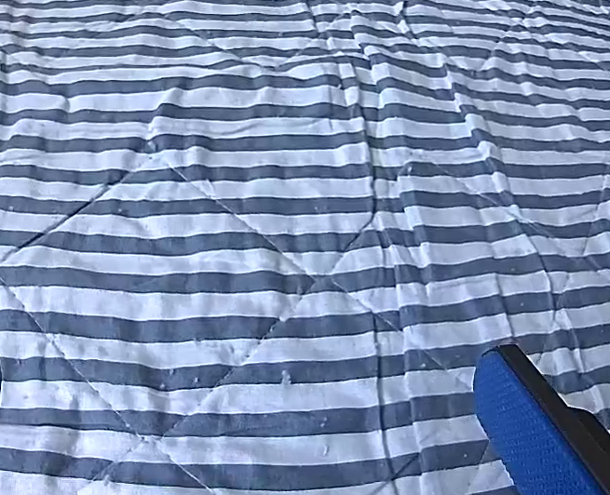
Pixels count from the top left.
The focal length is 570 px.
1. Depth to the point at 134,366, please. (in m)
The depth is 0.214 m.
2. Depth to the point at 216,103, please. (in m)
The depth is 0.306 m.
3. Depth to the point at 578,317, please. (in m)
The depth is 0.253 m.
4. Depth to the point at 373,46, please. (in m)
The depth is 0.353 m.
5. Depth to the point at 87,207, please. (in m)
The depth is 0.261 m.
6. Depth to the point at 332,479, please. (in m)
The depth is 0.199 m.
